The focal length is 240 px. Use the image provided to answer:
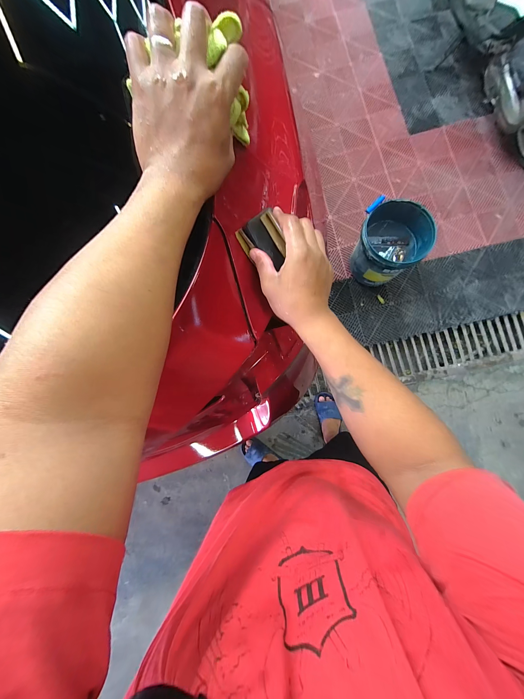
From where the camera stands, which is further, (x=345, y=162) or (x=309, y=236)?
(x=345, y=162)

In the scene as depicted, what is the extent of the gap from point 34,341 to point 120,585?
6.138 ft

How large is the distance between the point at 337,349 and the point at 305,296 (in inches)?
3.04

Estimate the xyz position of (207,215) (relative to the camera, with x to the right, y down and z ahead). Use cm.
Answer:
(-7.0, -17.1, 30.7)

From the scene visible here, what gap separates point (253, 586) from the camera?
21.3 centimetres

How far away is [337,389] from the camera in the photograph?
0.310 metres

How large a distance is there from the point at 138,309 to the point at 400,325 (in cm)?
150.6

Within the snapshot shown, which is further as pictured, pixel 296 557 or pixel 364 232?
pixel 364 232

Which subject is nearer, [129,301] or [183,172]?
[129,301]

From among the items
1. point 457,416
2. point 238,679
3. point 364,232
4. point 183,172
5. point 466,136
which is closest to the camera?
point 238,679

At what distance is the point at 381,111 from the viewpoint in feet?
5.297

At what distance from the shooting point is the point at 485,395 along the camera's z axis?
129.6 centimetres

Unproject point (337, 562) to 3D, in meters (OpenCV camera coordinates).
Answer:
(0.071, 0.200, 0.225)

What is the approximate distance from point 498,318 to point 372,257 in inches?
35.98

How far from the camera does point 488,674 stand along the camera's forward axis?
13.0 cm

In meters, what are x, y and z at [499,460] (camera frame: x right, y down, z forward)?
(1.250, 0.585, 1.262)

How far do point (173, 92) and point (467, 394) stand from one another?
1702mm

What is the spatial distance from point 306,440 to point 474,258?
1475 millimetres

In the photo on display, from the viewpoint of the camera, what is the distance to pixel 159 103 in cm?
22.1

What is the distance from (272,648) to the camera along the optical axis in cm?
17.1

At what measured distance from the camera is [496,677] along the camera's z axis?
0.130 meters

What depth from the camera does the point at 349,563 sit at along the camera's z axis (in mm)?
217

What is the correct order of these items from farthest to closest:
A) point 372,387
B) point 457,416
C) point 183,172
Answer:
point 457,416
point 372,387
point 183,172
